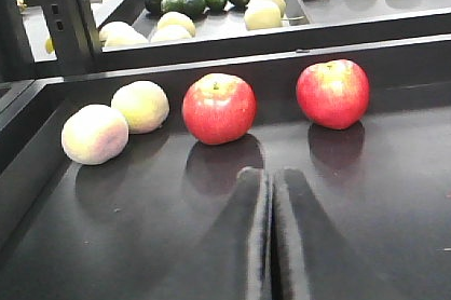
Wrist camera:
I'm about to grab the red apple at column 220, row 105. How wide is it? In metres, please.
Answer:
Roughly 0.097 metres.
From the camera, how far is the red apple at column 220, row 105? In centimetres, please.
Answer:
The red apple at column 220, row 105 sits about 68.6 centimetres away.
